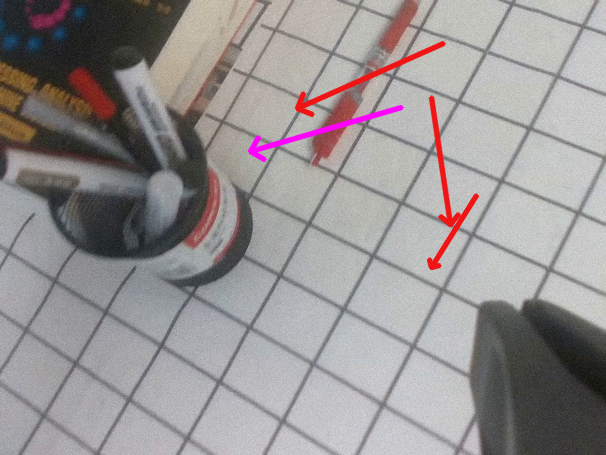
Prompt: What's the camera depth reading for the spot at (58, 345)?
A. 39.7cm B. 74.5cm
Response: A

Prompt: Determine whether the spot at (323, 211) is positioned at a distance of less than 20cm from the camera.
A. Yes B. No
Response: B

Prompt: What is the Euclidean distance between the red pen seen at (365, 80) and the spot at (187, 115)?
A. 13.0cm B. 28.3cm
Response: A

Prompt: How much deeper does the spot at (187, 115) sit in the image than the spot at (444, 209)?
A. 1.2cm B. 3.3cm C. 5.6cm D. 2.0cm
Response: C

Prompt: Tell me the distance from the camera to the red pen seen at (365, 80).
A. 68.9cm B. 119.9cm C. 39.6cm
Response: C

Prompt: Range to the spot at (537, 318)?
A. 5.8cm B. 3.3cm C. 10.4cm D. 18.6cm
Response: C

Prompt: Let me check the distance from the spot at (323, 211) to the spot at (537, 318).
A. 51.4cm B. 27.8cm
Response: B

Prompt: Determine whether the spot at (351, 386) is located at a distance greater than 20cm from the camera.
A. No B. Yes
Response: B

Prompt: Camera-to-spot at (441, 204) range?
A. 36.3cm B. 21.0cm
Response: A

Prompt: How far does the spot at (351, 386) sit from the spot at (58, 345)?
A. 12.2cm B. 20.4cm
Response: B

